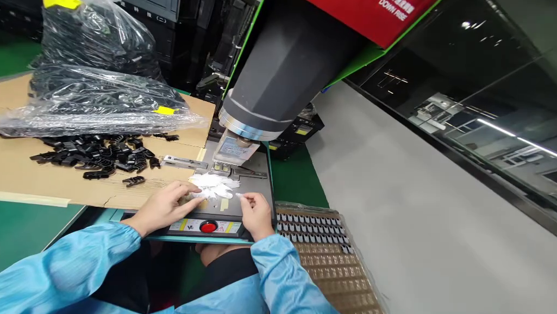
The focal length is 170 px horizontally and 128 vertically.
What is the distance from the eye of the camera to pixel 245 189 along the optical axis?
54.5 centimetres

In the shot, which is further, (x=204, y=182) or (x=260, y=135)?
(x=204, y=182)

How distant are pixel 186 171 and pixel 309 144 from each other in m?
2.441

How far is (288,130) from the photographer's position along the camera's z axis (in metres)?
1.711

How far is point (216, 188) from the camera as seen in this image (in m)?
0.484

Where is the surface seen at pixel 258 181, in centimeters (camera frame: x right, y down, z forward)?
(-7.1, 11.7, 60.2)

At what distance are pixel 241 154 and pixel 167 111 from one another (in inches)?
13.66

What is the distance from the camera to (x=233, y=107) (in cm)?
30.0

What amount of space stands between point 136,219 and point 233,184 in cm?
26.6

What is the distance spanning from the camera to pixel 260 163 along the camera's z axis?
705mm

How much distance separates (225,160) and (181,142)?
26.5cm

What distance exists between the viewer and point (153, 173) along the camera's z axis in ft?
1.436

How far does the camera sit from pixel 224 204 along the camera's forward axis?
46.9 cm

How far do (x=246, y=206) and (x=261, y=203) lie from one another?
0.040m

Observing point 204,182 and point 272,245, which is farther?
point 204,182

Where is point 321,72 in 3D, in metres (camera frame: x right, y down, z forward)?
(0.061, -0.162, 0.259)

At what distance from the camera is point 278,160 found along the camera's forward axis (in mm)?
2025

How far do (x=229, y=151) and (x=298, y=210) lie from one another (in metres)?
0.665

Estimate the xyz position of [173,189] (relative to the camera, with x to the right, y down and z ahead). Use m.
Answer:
(-0.221, 0.091, 0.344)

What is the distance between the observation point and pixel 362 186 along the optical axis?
184.1 cm
